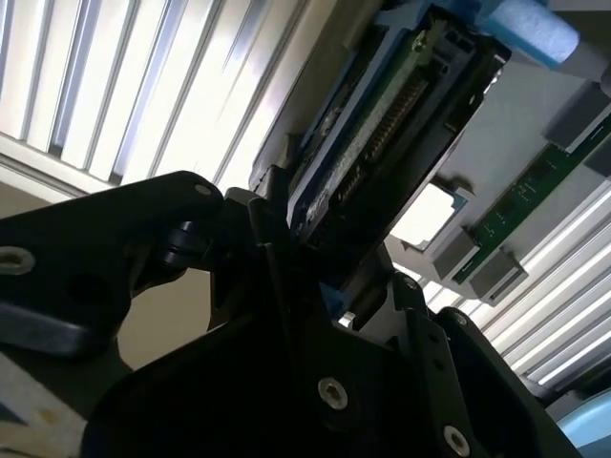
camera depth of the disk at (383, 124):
9 centimetres
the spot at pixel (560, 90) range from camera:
21 centimetres
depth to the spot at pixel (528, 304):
31 centimetres
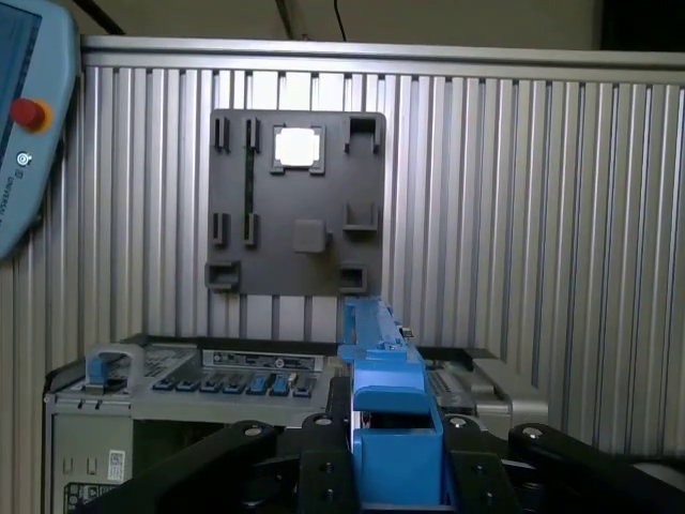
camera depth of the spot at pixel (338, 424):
11 centimetres
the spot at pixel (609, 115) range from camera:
50 centimetres
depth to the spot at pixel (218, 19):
128 centimetres
